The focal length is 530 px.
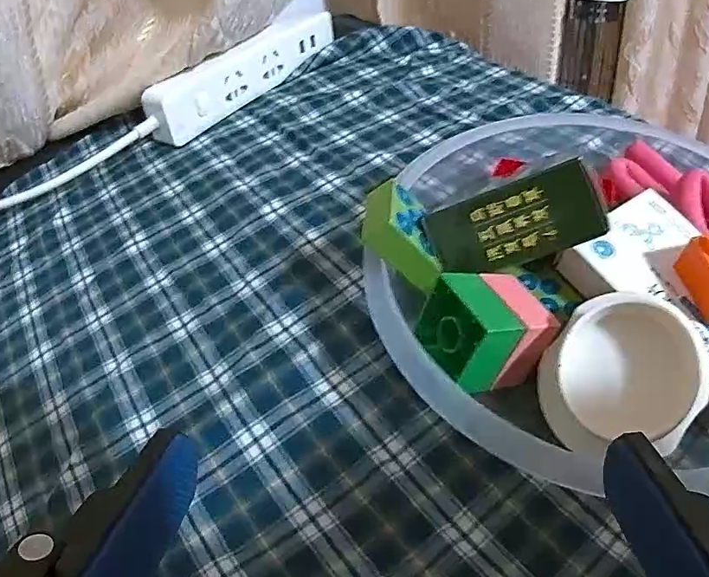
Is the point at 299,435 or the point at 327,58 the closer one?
the point at 299,435

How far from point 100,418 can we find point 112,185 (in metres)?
0.196

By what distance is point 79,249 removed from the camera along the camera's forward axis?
11.81 inches

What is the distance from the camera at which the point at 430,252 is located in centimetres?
20.3

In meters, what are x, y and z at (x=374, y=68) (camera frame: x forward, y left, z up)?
(0.424, -0.015, 0.186)

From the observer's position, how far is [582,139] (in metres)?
0.283

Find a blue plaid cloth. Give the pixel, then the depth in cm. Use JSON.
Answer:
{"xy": [48, 321], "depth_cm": 26.0}

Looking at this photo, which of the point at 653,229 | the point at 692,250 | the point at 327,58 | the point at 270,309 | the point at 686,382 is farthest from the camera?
the point at 327,58

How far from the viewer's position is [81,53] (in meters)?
0.370

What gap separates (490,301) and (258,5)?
0.299 metres

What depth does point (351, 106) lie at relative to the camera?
0.378 meters

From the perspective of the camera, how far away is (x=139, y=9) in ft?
1.246

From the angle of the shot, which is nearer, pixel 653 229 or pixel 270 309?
pixel 653 229

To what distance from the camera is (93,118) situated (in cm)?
38.1

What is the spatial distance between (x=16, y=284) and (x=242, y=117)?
20.7 centimetres

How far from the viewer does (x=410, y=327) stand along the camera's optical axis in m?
0.190

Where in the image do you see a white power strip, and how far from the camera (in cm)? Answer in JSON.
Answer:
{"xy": [241, 78], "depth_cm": 38.9}

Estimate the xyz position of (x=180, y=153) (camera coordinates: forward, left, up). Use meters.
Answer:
(0.363, 0.127, 0.096)

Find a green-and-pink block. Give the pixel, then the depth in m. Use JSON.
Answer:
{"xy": [482, 328], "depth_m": 0.166}

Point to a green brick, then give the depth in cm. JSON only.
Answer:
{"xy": [390, 221], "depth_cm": 19.4}

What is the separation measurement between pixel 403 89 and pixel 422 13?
8.90 inches
